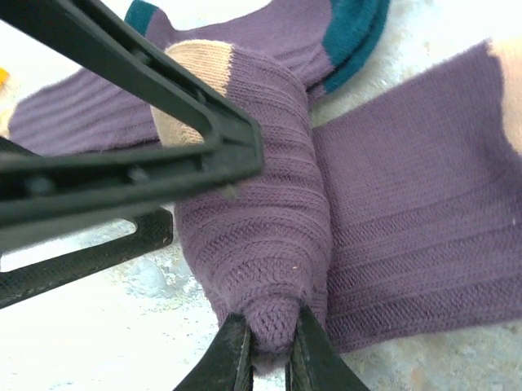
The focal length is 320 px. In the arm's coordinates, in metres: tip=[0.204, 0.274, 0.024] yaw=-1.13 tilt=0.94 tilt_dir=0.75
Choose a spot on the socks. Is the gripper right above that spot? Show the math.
Socks: at (261, 245)
Spot straight below the gripper: (293, 316)
Gap right in the image ≈ 0.004 m
Gap up in the image ≈ 0.016 m
Image right, in the arm's axes = (cos(yaw), sin(yaw)) = (cos(-1.13), sin(-1.13)) = (0.427, -0.904)
Image up, in the arm's axes = (-sin(yaw), cos(yaw)) = (0.904, 0.427)
Move = gap right * image right + gap up * image up = 0.004 * (0.427, -0.904) + 0.016 * (0.904, 0.427) = (0.016, 0.003) m
Goal = tip + move = (0.204, 0.274) + (0.016, 0.003) = (0.220, 0.277) m
Length of the move = sqrt(0.016^2 + 0.003^2) = 0.016 m
Lined up (within 0.02 m)? 0.016 < 0.02, so yes
